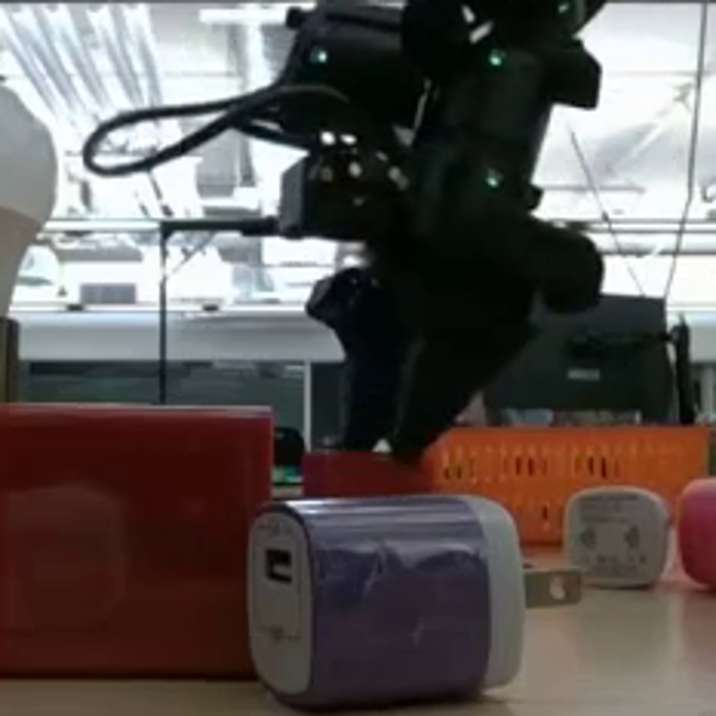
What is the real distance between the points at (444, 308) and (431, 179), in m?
0.065
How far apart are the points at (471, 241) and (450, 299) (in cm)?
4.0
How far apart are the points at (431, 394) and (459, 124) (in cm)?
13.1
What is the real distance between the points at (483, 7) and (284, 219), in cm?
14.8
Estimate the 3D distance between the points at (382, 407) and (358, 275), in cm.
7.5
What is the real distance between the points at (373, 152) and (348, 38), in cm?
10.1
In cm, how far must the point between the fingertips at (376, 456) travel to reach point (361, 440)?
2.7
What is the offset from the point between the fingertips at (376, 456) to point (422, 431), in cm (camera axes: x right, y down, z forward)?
1.7, -1.3, -2.8
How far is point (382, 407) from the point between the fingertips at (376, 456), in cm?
4.0
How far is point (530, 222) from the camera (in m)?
0.385
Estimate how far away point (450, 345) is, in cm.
43.0
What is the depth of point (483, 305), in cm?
41.1
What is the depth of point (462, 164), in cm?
45.8
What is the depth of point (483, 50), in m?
0.475
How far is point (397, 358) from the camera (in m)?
0.500
